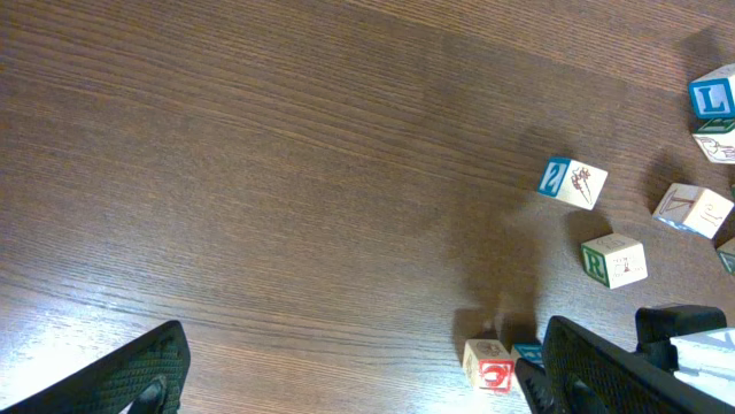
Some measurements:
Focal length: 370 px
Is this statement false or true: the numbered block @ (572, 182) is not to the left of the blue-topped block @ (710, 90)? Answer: False
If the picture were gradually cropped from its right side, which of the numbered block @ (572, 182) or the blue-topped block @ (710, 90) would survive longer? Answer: The numbered block
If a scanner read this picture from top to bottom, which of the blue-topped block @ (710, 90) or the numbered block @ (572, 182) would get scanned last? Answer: The numbered block
